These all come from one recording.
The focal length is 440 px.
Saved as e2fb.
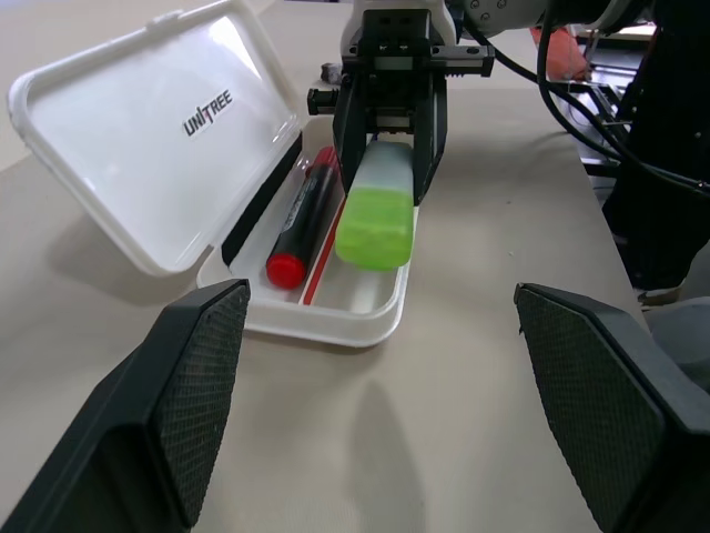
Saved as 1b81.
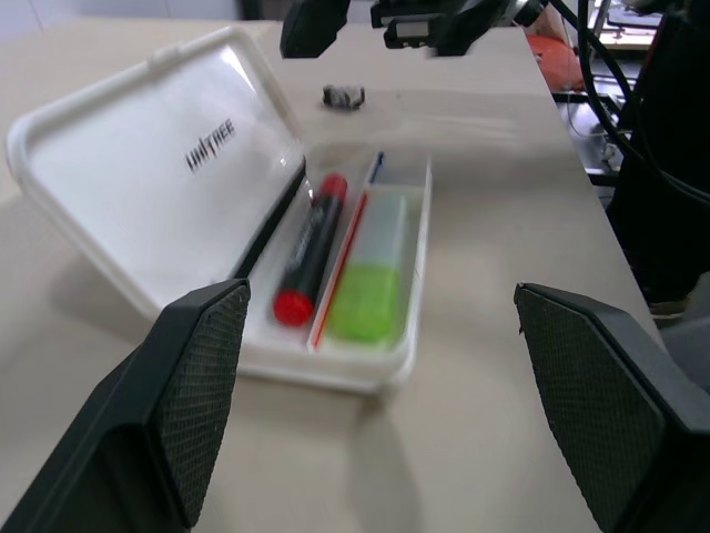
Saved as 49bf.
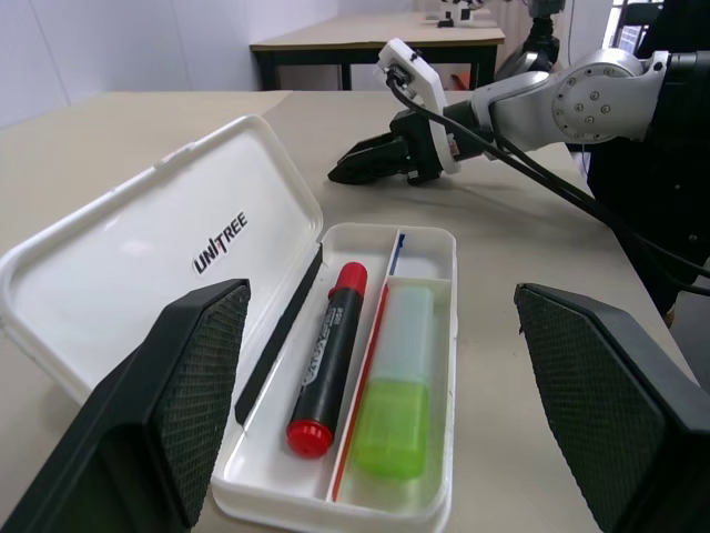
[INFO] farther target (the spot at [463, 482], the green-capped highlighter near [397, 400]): green-capped highlighter near [397, 400]
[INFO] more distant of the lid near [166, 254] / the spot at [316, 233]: spot at [316, 233]
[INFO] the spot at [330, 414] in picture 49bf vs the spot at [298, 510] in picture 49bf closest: spot at [298, 510] in picture 49bf
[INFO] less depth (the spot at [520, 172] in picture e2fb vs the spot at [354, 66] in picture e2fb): spot at [354, 66] in picture e2fb
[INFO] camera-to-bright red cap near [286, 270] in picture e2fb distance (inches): 8.0
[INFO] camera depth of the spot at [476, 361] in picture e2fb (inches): 6.9
